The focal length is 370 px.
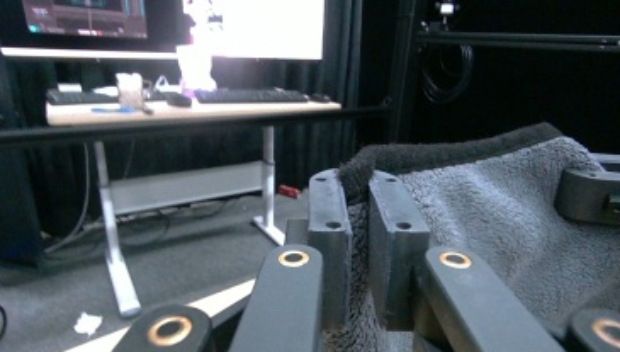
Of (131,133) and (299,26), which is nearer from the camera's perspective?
(131,133)

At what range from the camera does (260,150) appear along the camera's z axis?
2.273 meters

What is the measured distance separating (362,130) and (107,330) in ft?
3.997

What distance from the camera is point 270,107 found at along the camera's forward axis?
4.439 ft

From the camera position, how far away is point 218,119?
1128 millimetres

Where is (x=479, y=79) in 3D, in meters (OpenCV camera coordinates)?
(0.624, -0.356, 1.343)

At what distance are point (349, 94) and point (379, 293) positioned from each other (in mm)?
2535

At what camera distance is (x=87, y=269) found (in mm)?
1563

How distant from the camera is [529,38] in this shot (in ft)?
3.684

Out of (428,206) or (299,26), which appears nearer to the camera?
(428,206)

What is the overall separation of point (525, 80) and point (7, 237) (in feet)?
6.232

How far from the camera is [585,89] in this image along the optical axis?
1094 mm

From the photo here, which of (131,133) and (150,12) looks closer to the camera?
(131,133)

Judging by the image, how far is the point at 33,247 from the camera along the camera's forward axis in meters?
1.317

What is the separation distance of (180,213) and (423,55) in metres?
1.505

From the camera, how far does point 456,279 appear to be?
6.0cm

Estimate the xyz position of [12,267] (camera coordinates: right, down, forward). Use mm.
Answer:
(-1112, 344, 1384)

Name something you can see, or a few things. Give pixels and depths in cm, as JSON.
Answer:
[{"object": "fluffy grey towel", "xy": [500, 223], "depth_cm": 14.7}, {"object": "keyboard", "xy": [245, 96], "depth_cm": 147.8}]
